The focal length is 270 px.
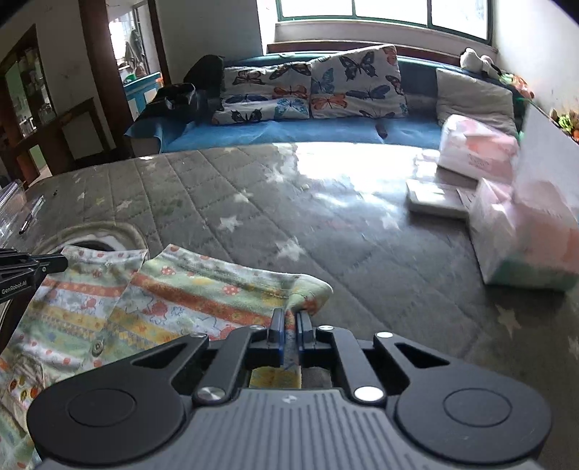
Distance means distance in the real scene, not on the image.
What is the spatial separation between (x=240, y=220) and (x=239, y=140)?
109.4 centimetres

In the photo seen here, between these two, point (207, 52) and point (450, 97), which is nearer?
point (450, 97)

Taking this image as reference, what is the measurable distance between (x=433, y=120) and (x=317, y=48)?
3.331 ft

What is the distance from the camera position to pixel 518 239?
0.475 ft

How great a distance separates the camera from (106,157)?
2226 mm

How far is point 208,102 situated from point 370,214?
1.71 meters

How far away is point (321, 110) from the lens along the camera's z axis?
4.591 ft

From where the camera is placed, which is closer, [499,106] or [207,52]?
[499,106]

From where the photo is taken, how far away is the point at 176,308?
16.8cm

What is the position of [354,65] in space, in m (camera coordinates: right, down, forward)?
(0.390, -1.106, 1.297)

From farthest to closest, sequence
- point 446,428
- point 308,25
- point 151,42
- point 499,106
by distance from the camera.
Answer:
point 151,42 → point 308,25 → point 499,106 → point 446,428

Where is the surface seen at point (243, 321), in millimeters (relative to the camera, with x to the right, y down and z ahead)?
(-28, 43, 160)

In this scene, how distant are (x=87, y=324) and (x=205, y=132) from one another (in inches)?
56.78

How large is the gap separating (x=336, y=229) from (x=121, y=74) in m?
3.93

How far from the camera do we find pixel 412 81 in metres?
1.34

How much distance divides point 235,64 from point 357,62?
32.08 inches

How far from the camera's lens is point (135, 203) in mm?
319

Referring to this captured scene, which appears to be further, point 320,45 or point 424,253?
point 320,45

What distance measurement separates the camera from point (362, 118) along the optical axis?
1.36 meters

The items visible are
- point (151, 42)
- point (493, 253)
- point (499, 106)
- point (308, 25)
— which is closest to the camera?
point (493, 253)

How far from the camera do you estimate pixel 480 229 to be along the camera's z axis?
0.20 m

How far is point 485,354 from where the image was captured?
5.54 inches

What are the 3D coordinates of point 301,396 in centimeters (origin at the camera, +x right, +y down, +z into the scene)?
(0.3, 3.4, 5.7)
